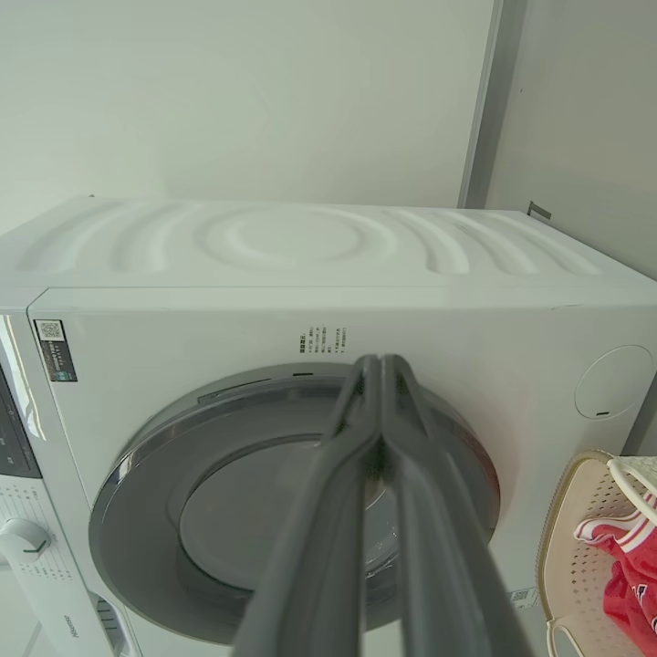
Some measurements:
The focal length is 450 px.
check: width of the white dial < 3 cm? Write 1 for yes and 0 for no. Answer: 0
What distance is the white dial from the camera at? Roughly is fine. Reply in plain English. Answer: 49 cm, roughly.
